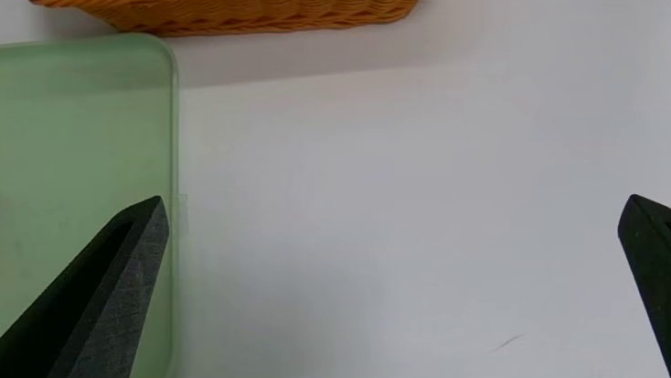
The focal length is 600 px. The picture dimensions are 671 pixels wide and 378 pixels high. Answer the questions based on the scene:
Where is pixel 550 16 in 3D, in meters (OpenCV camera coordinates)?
(0.164, -0.131, 0.462)

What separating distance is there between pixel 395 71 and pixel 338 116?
0.056 m

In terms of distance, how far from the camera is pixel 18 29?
1.534 feet

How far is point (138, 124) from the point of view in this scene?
0.425m

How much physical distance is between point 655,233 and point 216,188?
0.329 metres

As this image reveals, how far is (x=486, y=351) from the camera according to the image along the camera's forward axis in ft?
1.151

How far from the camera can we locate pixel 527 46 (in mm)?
450

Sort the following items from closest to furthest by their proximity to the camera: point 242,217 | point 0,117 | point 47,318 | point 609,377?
point 47,318, point 609,377, point 242,217, point 0,117

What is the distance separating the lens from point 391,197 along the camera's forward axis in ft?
1.305

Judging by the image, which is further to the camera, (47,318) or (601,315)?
(601,315)

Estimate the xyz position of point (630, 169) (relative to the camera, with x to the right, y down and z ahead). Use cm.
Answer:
(20.0, -1.3, 40.3)

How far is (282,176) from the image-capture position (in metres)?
0.407

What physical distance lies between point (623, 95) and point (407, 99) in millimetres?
156

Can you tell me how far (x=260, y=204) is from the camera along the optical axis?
397 mm

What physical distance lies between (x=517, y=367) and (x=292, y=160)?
199mm

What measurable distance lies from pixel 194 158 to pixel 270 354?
147 mm

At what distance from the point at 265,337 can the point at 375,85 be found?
7.74 inches

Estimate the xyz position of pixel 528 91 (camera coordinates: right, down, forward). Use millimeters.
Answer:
(139, -69, 432)

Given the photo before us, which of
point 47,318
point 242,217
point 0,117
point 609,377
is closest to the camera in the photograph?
point 47,318

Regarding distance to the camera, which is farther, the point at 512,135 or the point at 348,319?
the point at 512,135

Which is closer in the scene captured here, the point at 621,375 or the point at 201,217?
the point at 621,375

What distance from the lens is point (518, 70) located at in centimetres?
44.1

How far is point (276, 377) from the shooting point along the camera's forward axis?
0.348 metres
